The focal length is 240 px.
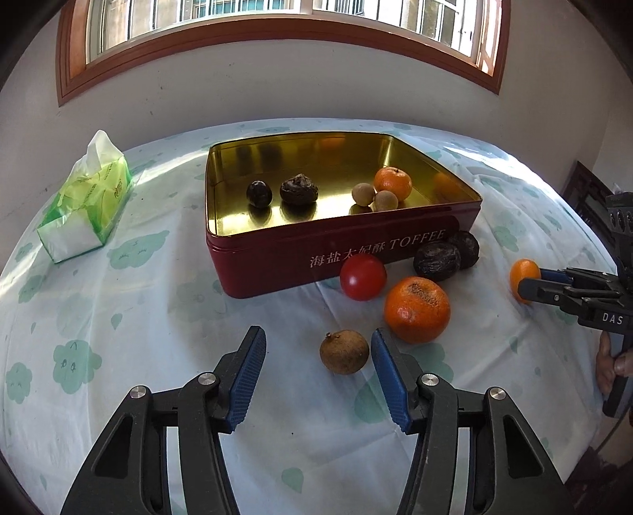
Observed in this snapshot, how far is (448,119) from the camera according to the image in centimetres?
66.6

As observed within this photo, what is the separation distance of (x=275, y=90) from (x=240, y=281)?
60.5 cm

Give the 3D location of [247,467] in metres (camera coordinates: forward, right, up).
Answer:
(0.084, -0.034, -0.095)

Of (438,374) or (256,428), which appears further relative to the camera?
(438,374)

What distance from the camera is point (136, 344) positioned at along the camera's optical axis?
121mm

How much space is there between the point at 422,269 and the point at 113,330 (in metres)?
0.231

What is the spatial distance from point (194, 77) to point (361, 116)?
0.488 meters

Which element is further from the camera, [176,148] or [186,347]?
[176,148]

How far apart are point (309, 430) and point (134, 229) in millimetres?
243

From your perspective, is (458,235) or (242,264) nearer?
(242,264)

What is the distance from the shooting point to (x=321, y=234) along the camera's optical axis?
0.460ft

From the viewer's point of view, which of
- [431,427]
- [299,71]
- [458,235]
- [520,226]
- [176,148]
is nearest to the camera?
[431,427]

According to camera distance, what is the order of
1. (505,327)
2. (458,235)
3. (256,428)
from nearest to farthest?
(256,428) → (505,327) → (458,235)

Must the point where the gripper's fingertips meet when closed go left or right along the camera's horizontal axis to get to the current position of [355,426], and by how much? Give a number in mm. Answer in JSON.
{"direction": "right", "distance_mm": 20}

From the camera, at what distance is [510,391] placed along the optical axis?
0.368ft

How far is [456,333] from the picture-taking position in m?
0.145

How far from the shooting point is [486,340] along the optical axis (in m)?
0.140

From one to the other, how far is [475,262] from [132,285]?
288 millimetres

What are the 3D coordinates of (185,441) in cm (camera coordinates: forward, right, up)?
(4.6, -3.5, -4.6)

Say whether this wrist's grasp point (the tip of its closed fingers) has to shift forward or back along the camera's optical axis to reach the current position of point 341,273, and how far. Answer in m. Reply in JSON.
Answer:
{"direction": "forward", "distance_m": 0.025}

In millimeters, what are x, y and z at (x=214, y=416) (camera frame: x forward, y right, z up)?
(61, -32, -46)

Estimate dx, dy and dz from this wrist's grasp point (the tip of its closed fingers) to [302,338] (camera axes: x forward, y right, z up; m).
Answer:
(0.009, -0.009, -0.007)

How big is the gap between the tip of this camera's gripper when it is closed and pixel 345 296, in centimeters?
4.1

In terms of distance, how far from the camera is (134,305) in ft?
0.462

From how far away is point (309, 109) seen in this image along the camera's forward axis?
1.886 ft

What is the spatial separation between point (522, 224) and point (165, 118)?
2.638 ft

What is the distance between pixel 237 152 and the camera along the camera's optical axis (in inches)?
9.57
